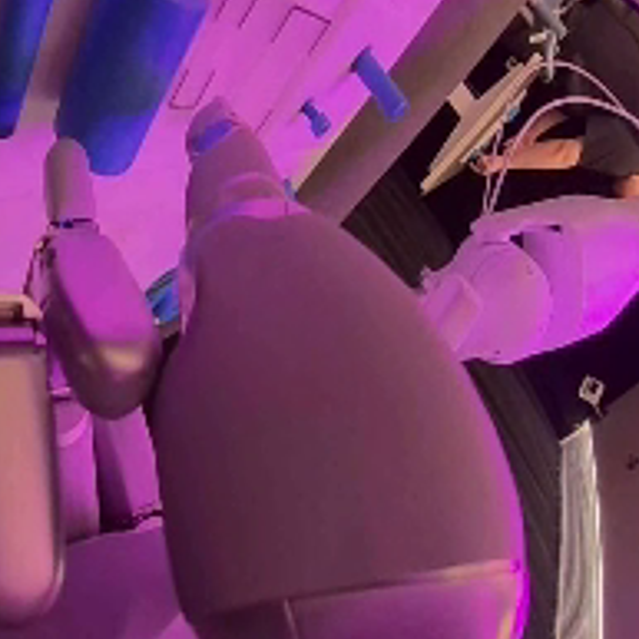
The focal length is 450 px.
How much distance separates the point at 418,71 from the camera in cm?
46.0

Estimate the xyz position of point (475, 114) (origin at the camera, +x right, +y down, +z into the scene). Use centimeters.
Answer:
(62.1, -59.5, 162.8)

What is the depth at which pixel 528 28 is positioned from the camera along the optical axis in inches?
55.11

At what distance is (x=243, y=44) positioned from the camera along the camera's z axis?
0.168 meters

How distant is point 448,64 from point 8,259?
54.7 centimetres

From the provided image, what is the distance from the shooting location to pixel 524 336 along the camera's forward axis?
418 mm

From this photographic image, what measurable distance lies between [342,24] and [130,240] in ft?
0.548

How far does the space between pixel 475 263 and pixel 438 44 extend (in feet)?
0.615

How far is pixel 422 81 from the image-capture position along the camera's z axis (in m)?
0.502

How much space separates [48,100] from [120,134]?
36 millimetres

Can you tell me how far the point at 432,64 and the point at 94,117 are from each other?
45.5 cm

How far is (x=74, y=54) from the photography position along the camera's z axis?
0.401 feet

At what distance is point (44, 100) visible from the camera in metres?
0.126

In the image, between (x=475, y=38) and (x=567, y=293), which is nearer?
(x=567, y=293)

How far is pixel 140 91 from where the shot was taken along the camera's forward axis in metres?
0.114

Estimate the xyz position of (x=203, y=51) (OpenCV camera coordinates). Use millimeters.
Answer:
(-41, -84, 157)

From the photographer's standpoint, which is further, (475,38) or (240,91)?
(475,38)

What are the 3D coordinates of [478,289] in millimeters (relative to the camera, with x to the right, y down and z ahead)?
(148, -19, 411)

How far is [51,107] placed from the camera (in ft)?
0.427

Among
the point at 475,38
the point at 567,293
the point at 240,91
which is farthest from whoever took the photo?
the point at 475,38

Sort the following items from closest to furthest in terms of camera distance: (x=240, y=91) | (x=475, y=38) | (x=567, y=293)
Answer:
1. (x=240, y=91)
2. (x=567, y=293)
3. (x=475, y=38)
